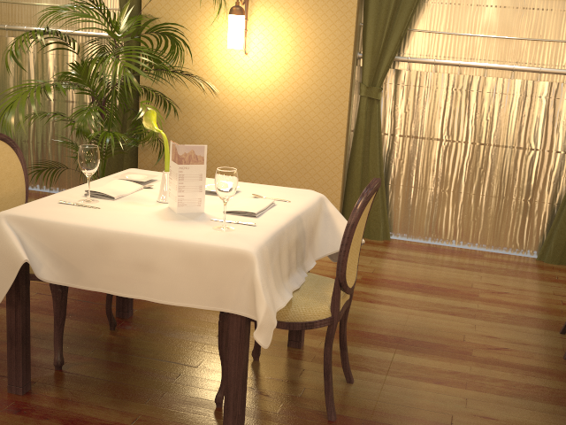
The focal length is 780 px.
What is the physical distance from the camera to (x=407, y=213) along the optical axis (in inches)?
233

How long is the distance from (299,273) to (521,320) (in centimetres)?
172

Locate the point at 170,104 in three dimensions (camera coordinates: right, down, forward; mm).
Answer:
(-835, -796, 5828)

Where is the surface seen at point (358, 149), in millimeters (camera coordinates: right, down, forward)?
(556, -464, 5756)

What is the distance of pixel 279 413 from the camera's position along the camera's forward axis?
3.14 m

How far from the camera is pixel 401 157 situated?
583 centimetres

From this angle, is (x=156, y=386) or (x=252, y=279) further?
(x=156, y=386)

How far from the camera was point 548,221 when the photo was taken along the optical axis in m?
5.64

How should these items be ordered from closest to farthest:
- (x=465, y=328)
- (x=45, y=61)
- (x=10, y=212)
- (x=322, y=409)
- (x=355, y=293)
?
(x=10, y=212)
(x=322, y=409)
(x=465, y=328)
(x=355, y=293)
(x=45, y=61)

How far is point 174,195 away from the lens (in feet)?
10.3

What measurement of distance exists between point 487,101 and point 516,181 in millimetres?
610

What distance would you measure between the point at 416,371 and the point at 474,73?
275 centimetres

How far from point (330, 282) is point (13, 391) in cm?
135

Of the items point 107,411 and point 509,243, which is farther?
point 509,243

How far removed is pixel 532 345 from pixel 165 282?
2138 millimetres

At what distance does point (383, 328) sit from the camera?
4125mm

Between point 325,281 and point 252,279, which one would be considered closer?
point 252,279

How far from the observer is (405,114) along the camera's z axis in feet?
18.9

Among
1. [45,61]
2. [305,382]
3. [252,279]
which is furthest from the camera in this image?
[45,61]

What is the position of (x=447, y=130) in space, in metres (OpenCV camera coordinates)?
(1.20, -0.60, 5.70)

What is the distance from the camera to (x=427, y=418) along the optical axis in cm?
318

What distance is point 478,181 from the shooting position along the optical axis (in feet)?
18.8

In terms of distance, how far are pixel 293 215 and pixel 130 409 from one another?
3.31ft
